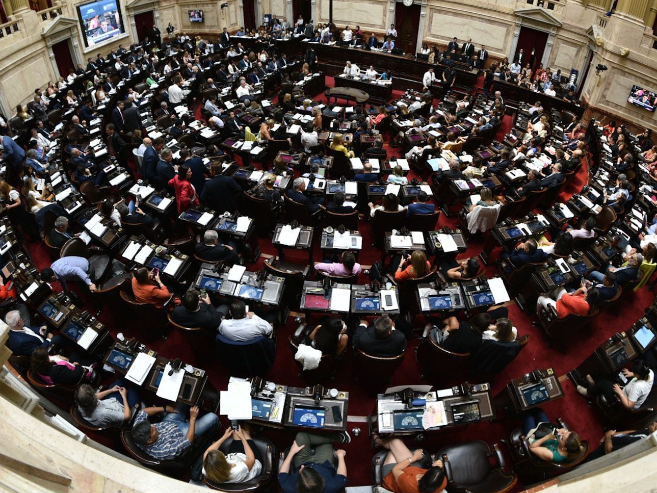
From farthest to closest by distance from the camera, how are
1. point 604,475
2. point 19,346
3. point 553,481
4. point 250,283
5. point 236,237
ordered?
point 236,237 > point 250,283 > point 19,346 > point 553,481 > point 604,475

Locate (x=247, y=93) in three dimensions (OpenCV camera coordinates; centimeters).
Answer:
(-272, -518, 1481)

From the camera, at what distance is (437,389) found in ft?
21.2

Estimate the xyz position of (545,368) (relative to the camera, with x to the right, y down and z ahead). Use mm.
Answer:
(3391, 1901, 6856)

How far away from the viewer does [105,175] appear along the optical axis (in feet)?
31.4

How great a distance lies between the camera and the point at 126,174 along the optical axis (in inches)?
383

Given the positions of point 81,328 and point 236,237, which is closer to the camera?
point 81,328

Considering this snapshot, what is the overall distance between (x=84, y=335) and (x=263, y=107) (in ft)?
30.9

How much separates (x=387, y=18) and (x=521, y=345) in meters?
20.4

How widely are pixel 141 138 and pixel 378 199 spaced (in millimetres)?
6205

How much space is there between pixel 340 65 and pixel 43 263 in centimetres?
1537

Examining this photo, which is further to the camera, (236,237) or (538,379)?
(236,237)

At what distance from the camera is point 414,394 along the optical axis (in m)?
5.36

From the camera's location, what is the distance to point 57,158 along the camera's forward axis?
10.6 m

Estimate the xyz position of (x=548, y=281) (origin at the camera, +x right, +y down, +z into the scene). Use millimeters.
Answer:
(3697, 587, 7330)

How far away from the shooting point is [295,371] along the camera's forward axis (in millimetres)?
6666

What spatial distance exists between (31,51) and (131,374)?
1455 centimetres

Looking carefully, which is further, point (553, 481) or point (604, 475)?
point (553, 481)

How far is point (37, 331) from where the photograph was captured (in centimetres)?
603

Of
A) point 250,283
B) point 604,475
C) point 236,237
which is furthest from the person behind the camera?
point 236,237

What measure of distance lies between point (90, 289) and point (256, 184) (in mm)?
3889

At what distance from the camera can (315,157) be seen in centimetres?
1082

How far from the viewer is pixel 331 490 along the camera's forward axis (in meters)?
4.31
